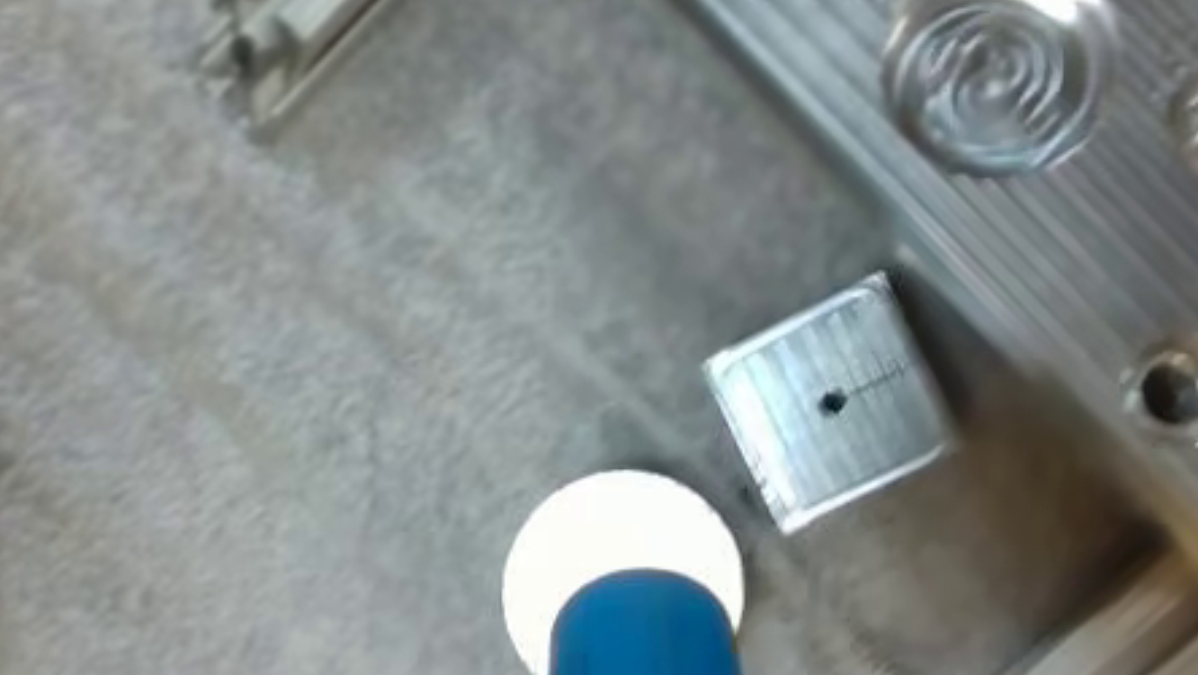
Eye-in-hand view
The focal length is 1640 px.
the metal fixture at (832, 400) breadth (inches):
1.6
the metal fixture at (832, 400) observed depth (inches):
13.0
